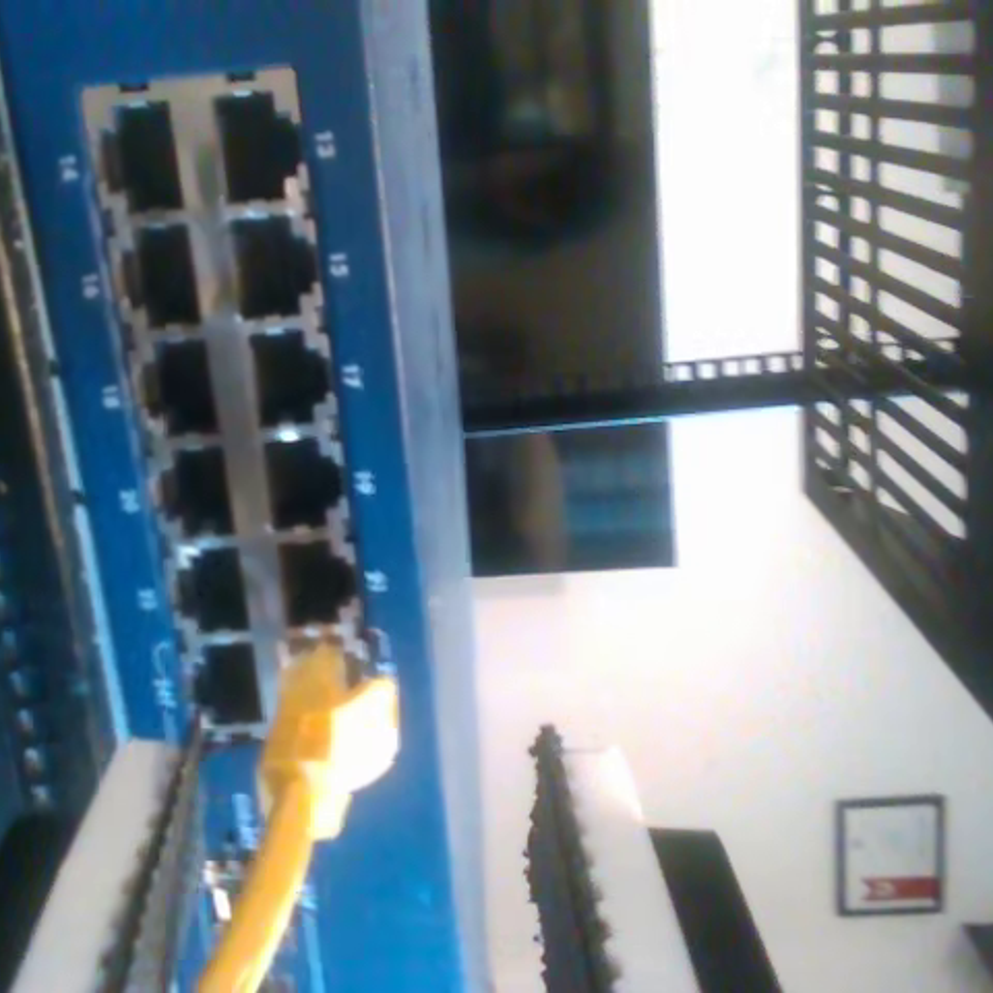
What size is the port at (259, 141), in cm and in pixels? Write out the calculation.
Real size ~ 1.2 cm
Endpoints: (252, 93), (268, 199)
Size in pixels = sqrt((268 - 252)**2 + (199 - 93)**2) = 107 px
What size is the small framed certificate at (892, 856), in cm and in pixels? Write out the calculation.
Real size ~ 29.9 cm
Endpoints: (836, 856), (944, 856)
Size in pixels = 944 - 836 = 108 px
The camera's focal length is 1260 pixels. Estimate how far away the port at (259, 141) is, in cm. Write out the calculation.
Distance from the camera = focal length * real size / size in pixels = 1260 * 1.2 / 107 = 14.1 cm
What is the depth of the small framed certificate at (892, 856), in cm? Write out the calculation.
Distance from the camera = focal length * real size / size in pixels = 1260 * 29.9 / 108 = 348.8 cm
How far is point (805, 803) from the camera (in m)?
3.505
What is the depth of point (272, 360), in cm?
16.2
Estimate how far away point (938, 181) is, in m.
0.390
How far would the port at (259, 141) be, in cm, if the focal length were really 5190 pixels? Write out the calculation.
Distance from the camera = focal length * real size / size in pixels = 5190 * 1.2 / 107 = 58.2 cm
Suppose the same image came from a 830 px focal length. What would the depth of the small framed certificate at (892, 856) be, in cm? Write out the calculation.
Distance from the camera = focal length * real size / size in pixels = 830 * 29.9 / 108 = 229.8 cm
